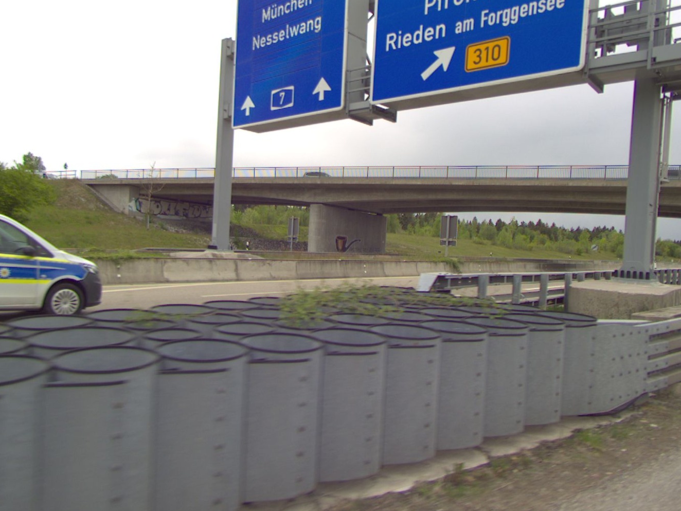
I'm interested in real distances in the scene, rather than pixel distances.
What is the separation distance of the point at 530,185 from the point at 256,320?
148ft

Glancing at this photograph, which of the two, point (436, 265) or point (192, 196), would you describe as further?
point (192, 196)

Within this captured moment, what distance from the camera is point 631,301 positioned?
377 inches

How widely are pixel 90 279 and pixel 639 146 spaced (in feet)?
37.8

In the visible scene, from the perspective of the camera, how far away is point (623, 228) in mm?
11544

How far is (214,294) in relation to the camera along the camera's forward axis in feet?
49.8

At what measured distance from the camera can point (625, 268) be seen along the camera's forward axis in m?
11.5

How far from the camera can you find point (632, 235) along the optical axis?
1144 centimetres

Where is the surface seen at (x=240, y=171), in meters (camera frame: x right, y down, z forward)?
(-10.80, -8.72, 54.03)

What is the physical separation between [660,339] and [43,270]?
29.2ft

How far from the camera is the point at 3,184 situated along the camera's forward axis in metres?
39.5

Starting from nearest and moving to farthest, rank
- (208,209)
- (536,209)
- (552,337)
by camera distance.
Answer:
(552,337)
(536,209)
(208,209)

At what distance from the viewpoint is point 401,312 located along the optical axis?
4.75 meters

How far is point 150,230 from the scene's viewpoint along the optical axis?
48.2m

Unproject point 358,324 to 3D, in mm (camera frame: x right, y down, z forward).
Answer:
(143, 551, 4209)

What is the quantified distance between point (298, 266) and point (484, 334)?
19.8 meters

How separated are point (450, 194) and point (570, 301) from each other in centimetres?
3953

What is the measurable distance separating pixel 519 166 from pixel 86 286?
42431 mm

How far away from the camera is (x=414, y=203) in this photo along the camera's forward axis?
55342 mm

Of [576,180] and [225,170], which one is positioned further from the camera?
[576,180]

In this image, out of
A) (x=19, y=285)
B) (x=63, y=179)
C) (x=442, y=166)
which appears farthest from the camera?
(x=63, y=179)

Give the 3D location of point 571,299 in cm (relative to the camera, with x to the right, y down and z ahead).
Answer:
(453, 84, 1043)

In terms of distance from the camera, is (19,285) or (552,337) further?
(19,285)
